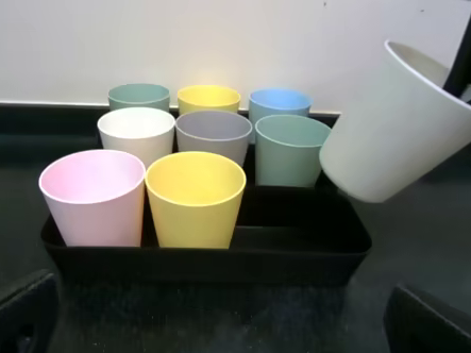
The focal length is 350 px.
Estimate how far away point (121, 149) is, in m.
0.323
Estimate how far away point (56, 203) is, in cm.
23.4
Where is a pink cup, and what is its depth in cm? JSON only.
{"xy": [91, 181], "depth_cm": 28.9}
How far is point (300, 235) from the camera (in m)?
0.330
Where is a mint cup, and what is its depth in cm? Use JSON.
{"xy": [290, 134], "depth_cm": 36.3}
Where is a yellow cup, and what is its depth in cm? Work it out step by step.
Position in the image: (196, 180)
Endpoints: (194, 247), (196, 153)
Span in pixels = sqrt((196 - 194)^2 + (247 - 153)^2) = 94 px
Actual span ≈ 7.7 cm
Distance from the camera = focal length * actual span / span in pixels = 350 * 7.7 / 94 = 28.7 cm
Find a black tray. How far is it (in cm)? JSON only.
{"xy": [307, 227], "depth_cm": 33.5}
